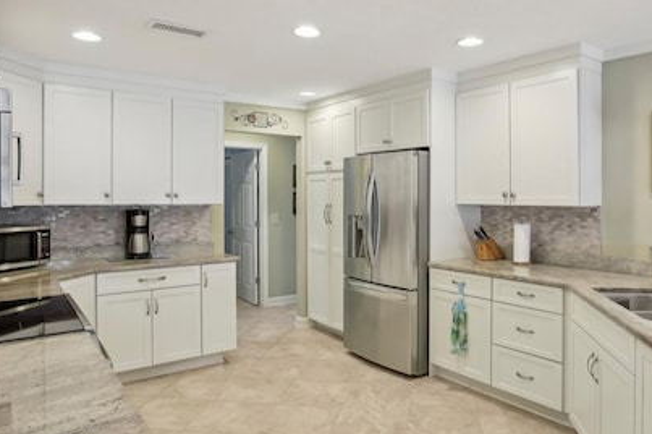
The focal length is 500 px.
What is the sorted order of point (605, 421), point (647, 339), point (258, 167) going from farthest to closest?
1. point (258, 167)
2. point (605, 421)
3. point (647, 339)

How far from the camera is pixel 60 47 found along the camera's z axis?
3381mm

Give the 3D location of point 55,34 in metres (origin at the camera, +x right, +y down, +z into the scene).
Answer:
(-1.57, -1.07, 3.10)

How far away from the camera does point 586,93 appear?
303 centimetres

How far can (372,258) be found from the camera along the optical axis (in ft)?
13.0

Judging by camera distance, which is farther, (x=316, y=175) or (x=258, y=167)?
(x=258, y=167)

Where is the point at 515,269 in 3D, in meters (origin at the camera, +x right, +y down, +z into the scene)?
(1.29, 0.35, 3.28)

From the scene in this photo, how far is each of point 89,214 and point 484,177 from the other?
311 centimetres

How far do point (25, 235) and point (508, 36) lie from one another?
327 cm

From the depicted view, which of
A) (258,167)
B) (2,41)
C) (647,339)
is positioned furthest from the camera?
(258,167)

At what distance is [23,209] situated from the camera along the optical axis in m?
3.97

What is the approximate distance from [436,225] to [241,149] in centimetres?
319

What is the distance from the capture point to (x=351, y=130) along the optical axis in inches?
175

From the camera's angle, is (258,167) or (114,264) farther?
(258,167)

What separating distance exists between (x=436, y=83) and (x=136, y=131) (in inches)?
93.0

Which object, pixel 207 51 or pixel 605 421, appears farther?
pixel 207 51

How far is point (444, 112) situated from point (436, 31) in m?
0.99

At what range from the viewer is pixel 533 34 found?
2.81 m

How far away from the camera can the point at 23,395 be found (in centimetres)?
132

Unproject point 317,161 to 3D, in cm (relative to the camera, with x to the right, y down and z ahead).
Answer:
(-6, -55, 488)

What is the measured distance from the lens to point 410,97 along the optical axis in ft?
12.5

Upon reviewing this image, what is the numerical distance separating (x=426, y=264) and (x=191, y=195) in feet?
6.65

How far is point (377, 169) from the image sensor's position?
3.89 meters
